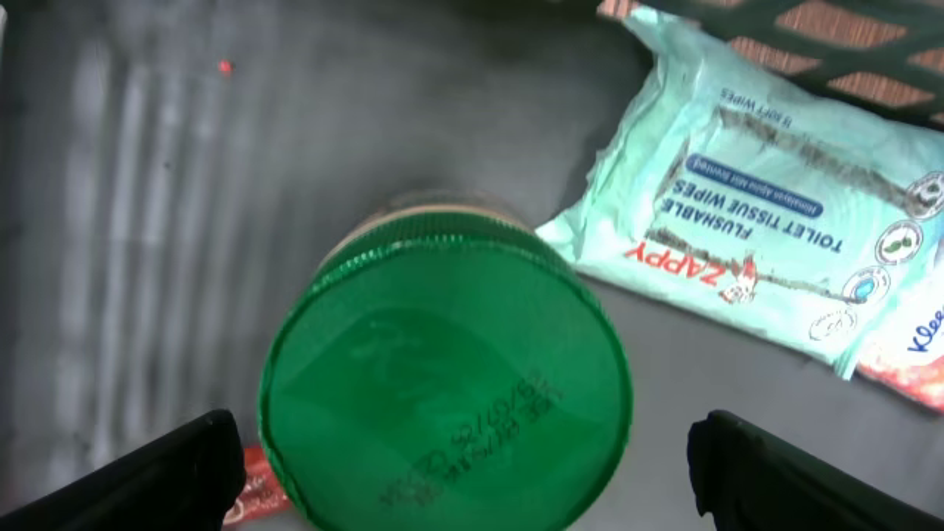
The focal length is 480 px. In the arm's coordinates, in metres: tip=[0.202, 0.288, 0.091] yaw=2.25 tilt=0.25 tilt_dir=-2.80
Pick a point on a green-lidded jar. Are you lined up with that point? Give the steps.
Green-lidded jar: pixel (447, 390)
Going straight down, the gripper lands at: (469, 435)
Offset right in the picture ≈ -0.004 m
Offset up in the picture ≈ 0.019 m
Picture right, in the arm's axes = (cos(yaw), sin(yaw)) = (cos(2.25), sin(2.25)) = (-0.628, 0.778)
Picture up, in the arm's axes = (-sin(yaw), cos(yaw)) = (-0.778, -0.628)
Move = offset right × picture right + offset up × picture up = -0.004 × (-0.628, 0.778) + 0.019 × (-0.778, -0.628) = (-0.012, -0.015) m
New position = tip + move = (0.202, 0.288) + (-0.012, -0.015) = (0.190, 0.273) m
Length of the move = √((-0.012)² + (-0.015)²) = 0.019 m
Lined up (within 0.02 m)? 0.019 < 0.02, so yes
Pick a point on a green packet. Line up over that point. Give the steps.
Green packet: pixel (755, 213)
Going straight down, the gripper lands at: (469, 435)
Offset right in the picture ≈ 0.085 m
Offset up in the picture ≈ 0.040 m
Picture right, in the arm's axes = (cos(yaw), sin(yaw)) = (cos(2.25), sin(2.25)) = (-0.628, 0.778)
Picture up, in the arm's axes = (-sin(yaw), cos(yaw)) = (-0.778, -0.628)
Move = offset right × picture right + offset up × picture up = 0.085 × (-0.628, 0.778) + 0.040 × (-0.778, -0.628) = (-0.085, 0.041) m
New position = tip + move = (0.202, 0.288) + (-0.085, 0.041) = (0.117, 0.329) m
Length of the move = √((-0.085)² + 0.041²) = 0.094 m
Already lined up (within 0.02 m)? 0.094 ≥ 0.02, so no
